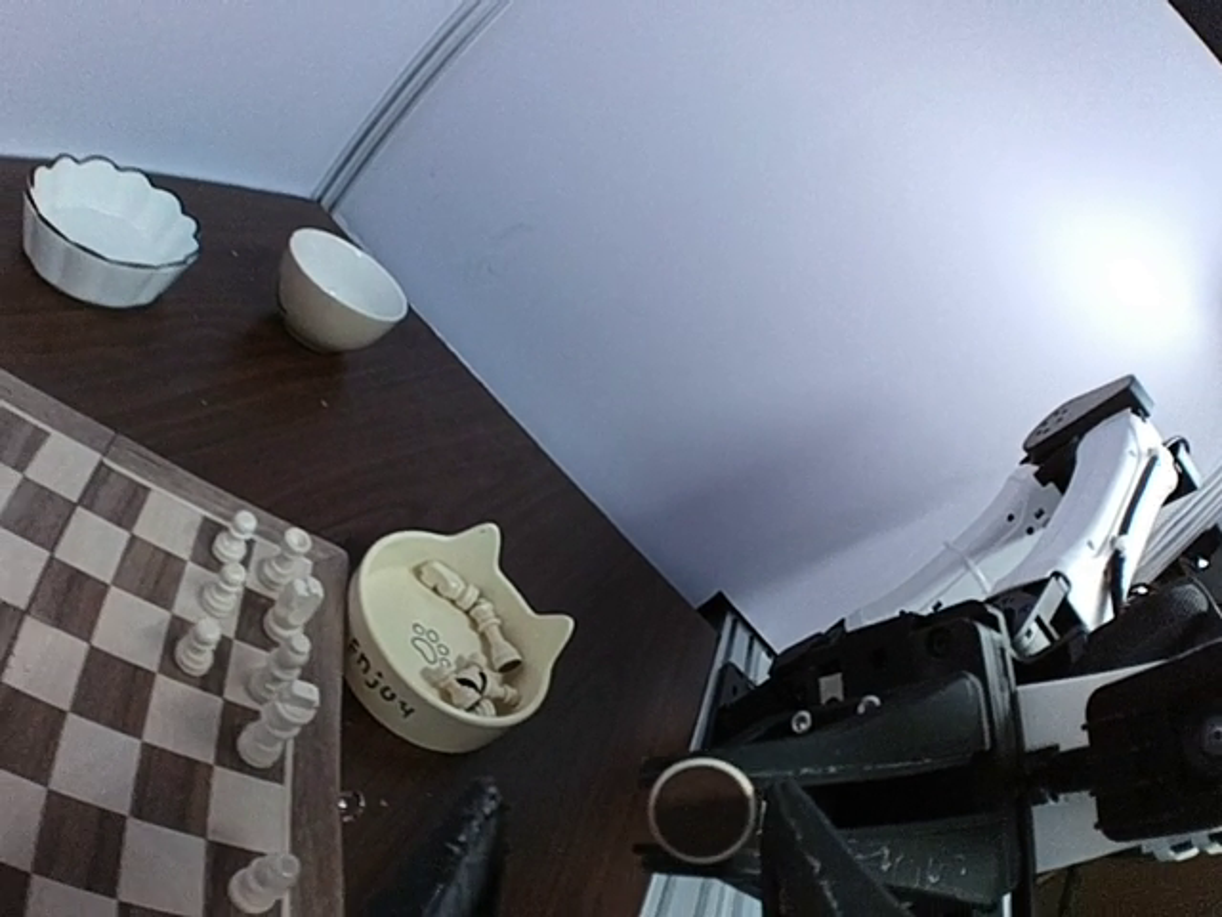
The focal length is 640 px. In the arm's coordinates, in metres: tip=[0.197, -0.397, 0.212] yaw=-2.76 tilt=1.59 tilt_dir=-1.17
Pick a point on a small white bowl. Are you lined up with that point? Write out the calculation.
Small white bowl: at (340, 310)
Going straight down, the gripper lands: below the picture
Gap right in the picture: about -0.183 m
Gap up in the picture: about 0.379 m
Picture right, in the arm's axes = (cos(yaw), sin(yaw)) = (cos(-2.76), sin(-2.76)) = (-0.928, -0.372)
Picture up, in the arm's axes = (-sin(yaw), cos(yaw)) = (0.372, -0.928)
Move = gap right * picture right + gap up * picture up = -0.183 * (-0.928, -0.372) + 0.379 * (0.372, -0.928) = (0.311, -0.284) m
Target = tip + move = (0.197, -0.397) + (0.311, -0.284) = (0.508, -0.681) m
Length of the move = sqrt(0.311^2 + (-0.284)^2) = 0.421 m
Lined up (within 0.02 m)? 0.421 >= 0.02, so no
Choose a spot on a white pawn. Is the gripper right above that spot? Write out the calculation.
White pawn: at (197, 644)
Going straight down, the gripper lands: below the picture
Gap right in the picture: about -0.090 m
Gap up in the picture: about 0.093 m
Picture right, in the arm's axes = (cos(yaw), sin(yaw)) = (cos(-2.76), sin(-2.76)) = (-0.928, -0.372)
Picture up, in the arm's axes = (-sin(yaw), cos(yaw)) = (0.372, -0.928)
Move = gap right * picture right + gap up * picture up = -0.090 * (-0.928, -0.372) + 0.093 * (0.372, -0.928) = (0.118, -0.053) m
Target = tip + move = (0.197, -0.397) + (0.118, -0.053) = (0.315, -0.450) m
Length of the move = sqrt(0.118^2 + (-0.053)^2) = 0.129 m
Lined up (within 0.02 m)? 0.129 >= 0.02, so no
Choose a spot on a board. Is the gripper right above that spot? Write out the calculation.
Board: at (138, 810)
Going straight down, the gripper lands: below the picture
Gap right in the picture: about -0.073 m
Gap up in the picture: about 0.031 m
Picture right, in the arm's axes = (cos(yaw), sin(yaw)) = (cos(-2.76), sin(-2.76)) = (-0.928, -0.372)
Picture up, in the arm's axes = (-sin(yaw), cos(yaw)) = (0.372, -0.928)
Move = gap right * picture right + gap up * picture up = -0.073 * (-0.928, -0.372) + 0.031 * (0.372, -0.928) = (0.079, -0.002) m
Target = tip + move = (0.197, -0.397) + (0.079, -0.002) = (0.276, -0.399) m
Length of the move = sqrt(0.079^2 + (-0.002)^2) = 0.079 m
Lined up (within 0.02 m)? 0.079 >= 0.02, so no
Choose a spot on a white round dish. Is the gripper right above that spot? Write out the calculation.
White round dish: at (405, 631)
Going straight down, the gripper lands: below the picture
Gap right in the picture: about -0.011 m
Gap up in the picture: about 0.214 m
Picture right, in the arm's axes = (cos(yaw), sin(yaw)) = (cos(-2.76), sin(-2.76)) = (-0.928, -0.372)
Picture up, in the arm's axes = (-sin(yaw), cos(yaw)) = (0.372, -0.928)
Move = gap right * picture right + gap up * picture up = -0.011 * (-0.928, -0.372) + 0.214 * (0.372, -0.928) = (0.090, -0.195) m
Target = tip + move = (0.197, -0.397) + (0.090, -0.195) = (0.287, -0.592) m
Length of the move = sqrt(0.090^2 + (-0.195)^2) = 0.215 m
Lined up (within 0.02 m)? 0.215 >= 0.02, so no
